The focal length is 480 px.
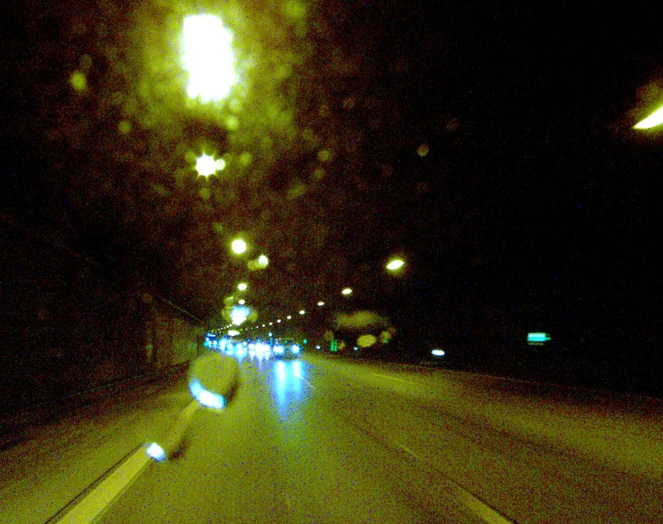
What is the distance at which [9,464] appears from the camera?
610 cm

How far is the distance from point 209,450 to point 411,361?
26289mm

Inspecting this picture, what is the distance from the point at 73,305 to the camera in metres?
12.8

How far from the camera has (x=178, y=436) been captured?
8124 millimetres

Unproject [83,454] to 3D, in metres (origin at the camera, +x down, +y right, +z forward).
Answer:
(2.97, -3.92, 6.71)

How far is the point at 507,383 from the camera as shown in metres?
17.0

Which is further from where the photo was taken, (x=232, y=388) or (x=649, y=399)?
(x=232, y=388)

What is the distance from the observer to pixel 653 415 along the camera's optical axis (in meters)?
10.1

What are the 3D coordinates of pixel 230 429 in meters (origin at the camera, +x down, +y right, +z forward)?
(3.20, -1.93, 8.67)

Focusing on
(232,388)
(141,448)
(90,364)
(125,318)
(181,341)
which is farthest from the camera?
(181,341)

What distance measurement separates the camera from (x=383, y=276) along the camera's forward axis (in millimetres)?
28518

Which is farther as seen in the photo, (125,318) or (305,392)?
(125,318)

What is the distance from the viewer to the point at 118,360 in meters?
17.1

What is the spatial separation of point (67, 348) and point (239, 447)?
770 cm

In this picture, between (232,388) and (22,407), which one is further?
(232,388)

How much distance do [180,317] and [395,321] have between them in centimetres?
1609

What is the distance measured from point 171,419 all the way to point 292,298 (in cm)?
2717

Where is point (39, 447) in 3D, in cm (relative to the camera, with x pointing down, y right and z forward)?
(311, -502, 721)

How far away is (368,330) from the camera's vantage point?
44149mm

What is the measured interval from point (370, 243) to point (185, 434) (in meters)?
13.6

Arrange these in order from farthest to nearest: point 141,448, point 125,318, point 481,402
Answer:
point 125,318
point 481,402
point 141,448

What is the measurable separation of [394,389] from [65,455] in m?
11.3

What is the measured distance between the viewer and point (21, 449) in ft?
23.1
